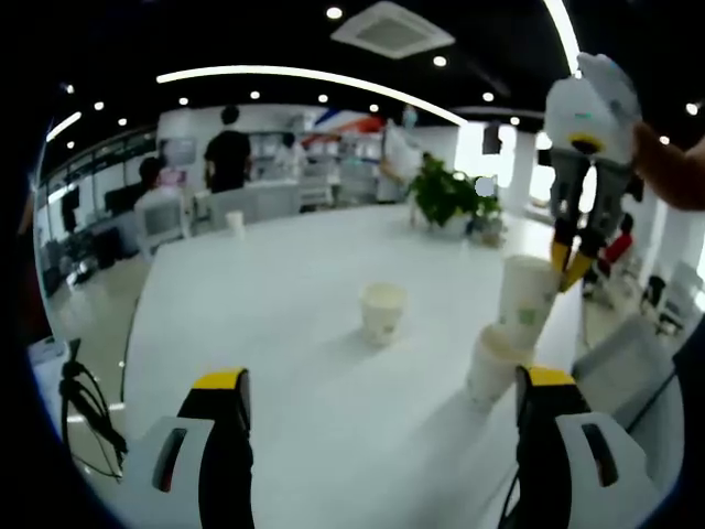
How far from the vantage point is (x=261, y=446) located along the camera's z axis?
0.183 metres

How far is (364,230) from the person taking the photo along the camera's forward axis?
91.9 centimetres

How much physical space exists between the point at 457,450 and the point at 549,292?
0.198 metres

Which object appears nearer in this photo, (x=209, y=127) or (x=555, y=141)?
(x=555, y=141)

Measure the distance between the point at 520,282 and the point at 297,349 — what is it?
1.031ft

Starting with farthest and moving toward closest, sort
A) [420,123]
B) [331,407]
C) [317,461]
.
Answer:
[420,123], [331,407], [317,461]

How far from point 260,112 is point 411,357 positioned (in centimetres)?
526.2

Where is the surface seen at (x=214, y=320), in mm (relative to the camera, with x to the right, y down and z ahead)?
(-310, 94, 365)

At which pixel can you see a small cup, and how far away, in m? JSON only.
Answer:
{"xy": [231, 225], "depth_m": 0.774}

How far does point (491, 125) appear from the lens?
5.686 ft

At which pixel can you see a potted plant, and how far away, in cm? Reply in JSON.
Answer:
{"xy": [444, 194], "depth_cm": 78.7}

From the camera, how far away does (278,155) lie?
402.1 cm

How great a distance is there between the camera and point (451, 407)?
25.7 cm

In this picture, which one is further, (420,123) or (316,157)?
(420,123)

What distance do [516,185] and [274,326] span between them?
5774mm

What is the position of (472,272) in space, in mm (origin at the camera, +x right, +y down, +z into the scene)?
(272, 5, 628)

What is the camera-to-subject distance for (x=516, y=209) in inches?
183.62

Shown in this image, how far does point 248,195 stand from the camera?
939 mm

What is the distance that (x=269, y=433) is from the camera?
0.202 meters
